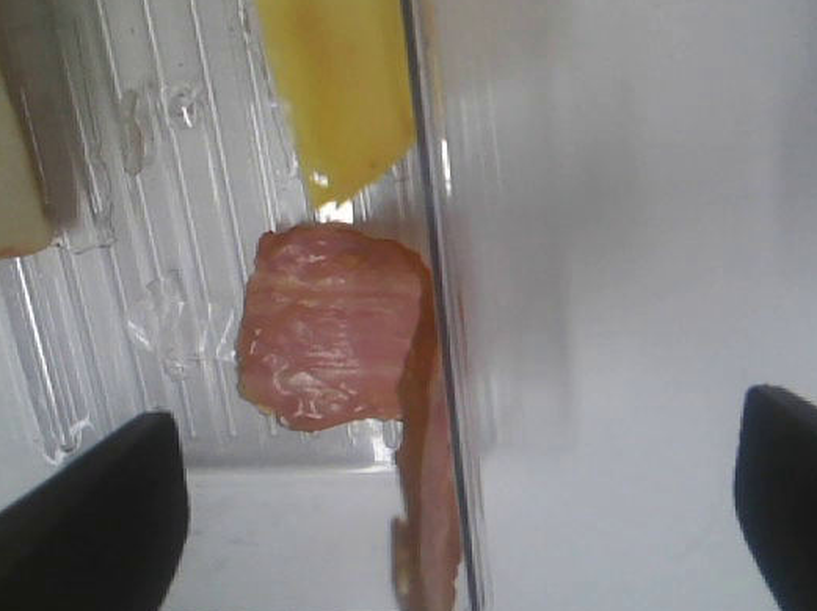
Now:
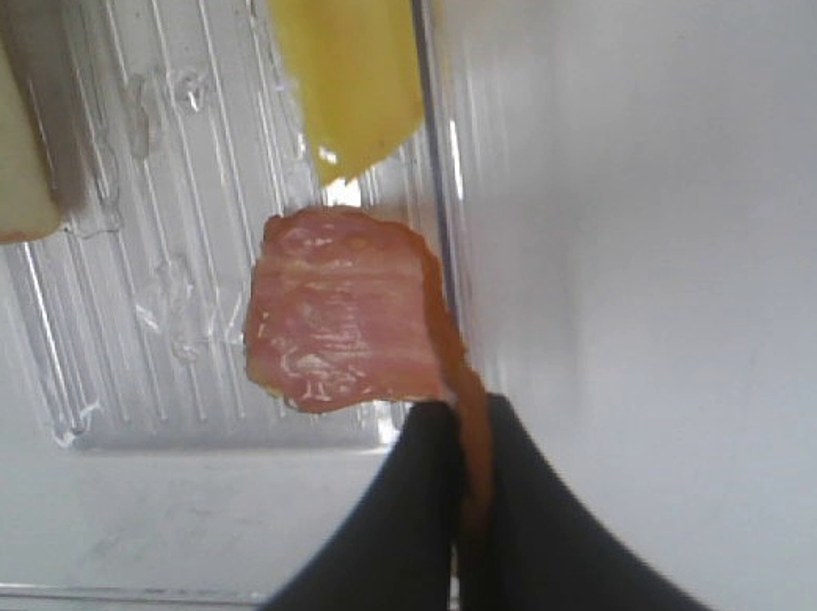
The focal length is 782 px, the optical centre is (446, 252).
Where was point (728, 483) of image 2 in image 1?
[722, 504]
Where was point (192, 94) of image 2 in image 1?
[185, 110]
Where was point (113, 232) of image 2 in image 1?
[105, 248]
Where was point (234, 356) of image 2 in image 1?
[226, 373]
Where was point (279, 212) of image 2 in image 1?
[272, 228]
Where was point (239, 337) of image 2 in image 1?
[231, 354]
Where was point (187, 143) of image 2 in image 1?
[180, 159]
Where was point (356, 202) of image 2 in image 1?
[349, 220]
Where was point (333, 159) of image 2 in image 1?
[324, 182]
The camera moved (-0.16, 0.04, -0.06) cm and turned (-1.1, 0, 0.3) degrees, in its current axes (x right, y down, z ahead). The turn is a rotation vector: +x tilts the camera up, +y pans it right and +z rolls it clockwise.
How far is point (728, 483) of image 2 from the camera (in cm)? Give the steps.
Match in image 1: (722, 504)
Lens distortion: small
With the camera's turn undone = (722, 504) rotated by (1.1, 0, -0.3) degrees = (722, 486)
Disparity in x = 722 - 728 = -6 px, too small to triangulate
Depth ≈ 18.9 cm
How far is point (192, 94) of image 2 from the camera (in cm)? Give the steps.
Match in image 1: (185, 110)
Lens distortion: small
With the camera's turn undone = (185, 110) rotated by (1.1, 0, -0.3) degrees = (183, 96)
Disparity in x = 183 - 192 = -9 px, too small to triangulate
Depth ≈ 18.4 cm
